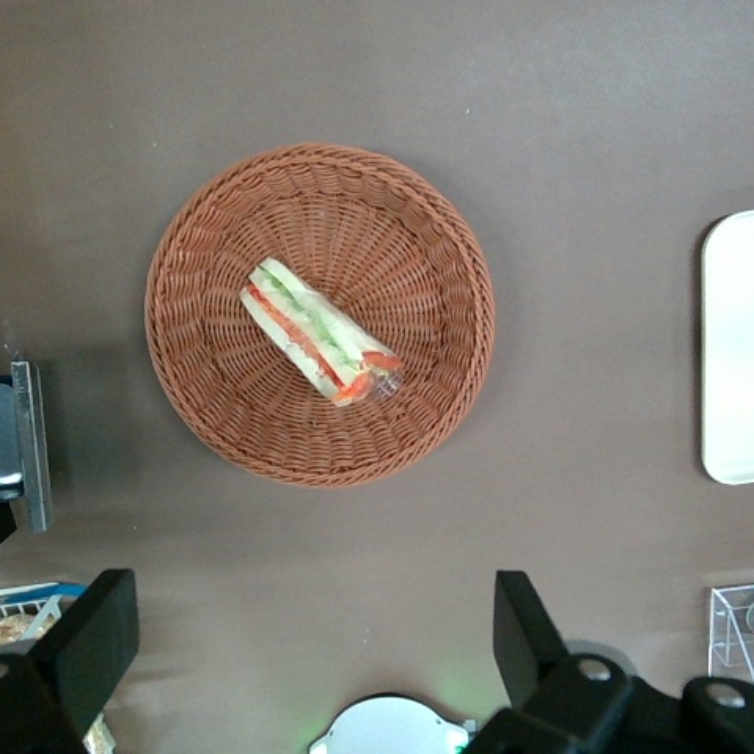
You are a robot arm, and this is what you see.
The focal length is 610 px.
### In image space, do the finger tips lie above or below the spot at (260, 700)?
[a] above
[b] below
a

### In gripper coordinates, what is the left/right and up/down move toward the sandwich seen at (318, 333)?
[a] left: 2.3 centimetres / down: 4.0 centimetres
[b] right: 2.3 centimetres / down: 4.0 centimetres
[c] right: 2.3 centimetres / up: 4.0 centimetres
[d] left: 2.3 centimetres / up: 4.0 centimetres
d

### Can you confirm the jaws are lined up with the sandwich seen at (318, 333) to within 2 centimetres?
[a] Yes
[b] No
b

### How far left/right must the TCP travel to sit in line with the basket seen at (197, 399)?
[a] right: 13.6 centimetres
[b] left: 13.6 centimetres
b

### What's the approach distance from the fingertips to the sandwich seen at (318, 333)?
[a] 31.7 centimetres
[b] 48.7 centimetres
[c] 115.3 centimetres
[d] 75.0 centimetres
a

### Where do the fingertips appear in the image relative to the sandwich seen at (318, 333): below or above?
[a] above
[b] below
b

